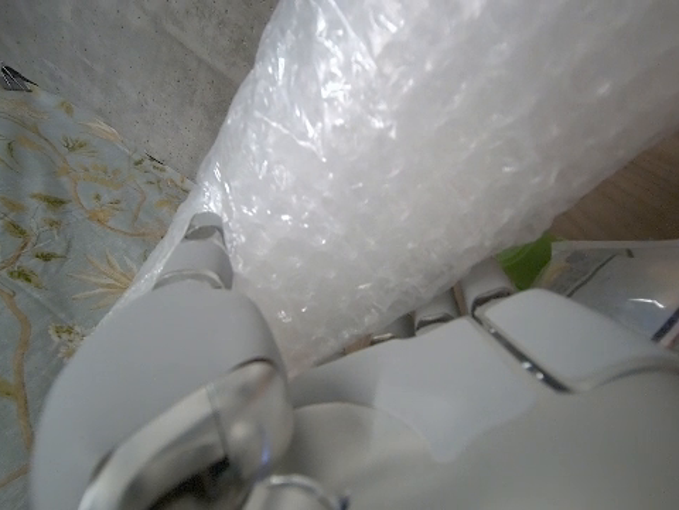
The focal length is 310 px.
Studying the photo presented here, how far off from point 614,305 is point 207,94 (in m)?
0.906

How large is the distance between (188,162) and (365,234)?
947mm

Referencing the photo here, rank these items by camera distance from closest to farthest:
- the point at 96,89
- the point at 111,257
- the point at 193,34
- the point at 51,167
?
the point at 111,257 → the point at 51,167 → the point at 193,34 → the point at 96,89

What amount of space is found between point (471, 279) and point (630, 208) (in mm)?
201

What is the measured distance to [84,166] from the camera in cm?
64.2

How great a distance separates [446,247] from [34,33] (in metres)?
1.277

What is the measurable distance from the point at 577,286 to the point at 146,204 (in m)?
0.732

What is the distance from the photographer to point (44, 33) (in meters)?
0.853

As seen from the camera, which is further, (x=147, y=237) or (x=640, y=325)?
(x=147, y=237)

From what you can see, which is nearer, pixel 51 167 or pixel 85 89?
pixel 51 167

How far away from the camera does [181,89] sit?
2.705ft

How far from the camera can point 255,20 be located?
28.45 inches

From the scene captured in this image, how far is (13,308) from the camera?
38.6 centimetres

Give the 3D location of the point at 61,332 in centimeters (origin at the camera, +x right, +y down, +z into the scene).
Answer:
(-36.1, 9.3, 40.2)

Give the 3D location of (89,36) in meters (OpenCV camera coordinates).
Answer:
(-0.650, -0.520, 0.826)

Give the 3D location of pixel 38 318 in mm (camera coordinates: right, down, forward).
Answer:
(-384, 75, 396)

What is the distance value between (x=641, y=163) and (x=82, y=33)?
3.826 feet

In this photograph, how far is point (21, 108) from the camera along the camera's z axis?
2.153ft

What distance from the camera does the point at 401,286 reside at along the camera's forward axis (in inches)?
3.56

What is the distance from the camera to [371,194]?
81 millimetres

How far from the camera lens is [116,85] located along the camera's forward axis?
0.862 metres

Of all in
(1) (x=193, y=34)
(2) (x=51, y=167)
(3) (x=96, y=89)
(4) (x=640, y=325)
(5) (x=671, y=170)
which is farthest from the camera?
(3) (x=96, y=89)

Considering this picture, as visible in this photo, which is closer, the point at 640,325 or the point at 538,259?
the point at 640,325
